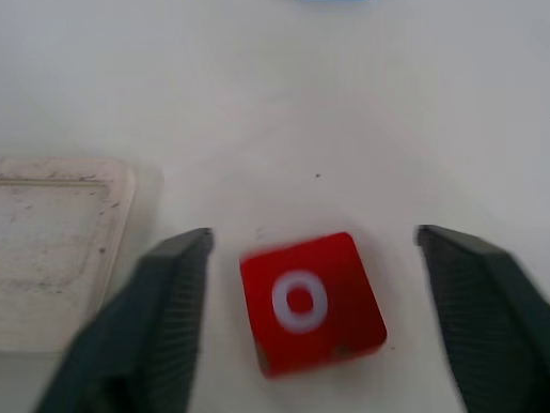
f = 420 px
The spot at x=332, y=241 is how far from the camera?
11.1cm
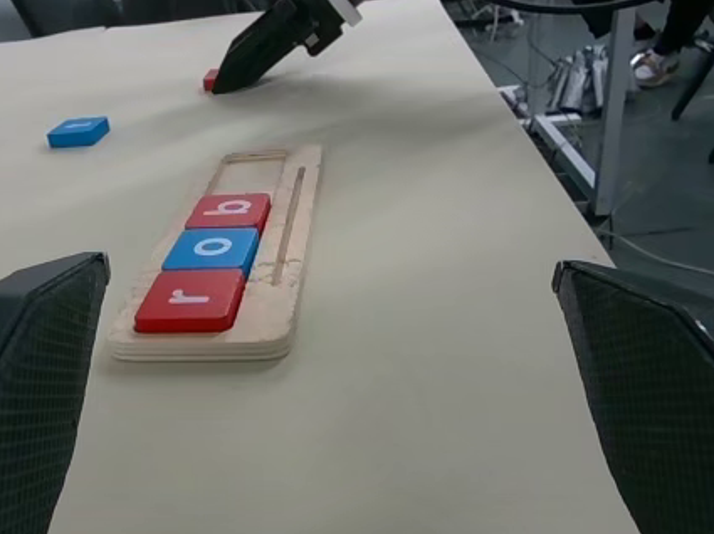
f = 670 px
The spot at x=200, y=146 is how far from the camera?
41.8cm
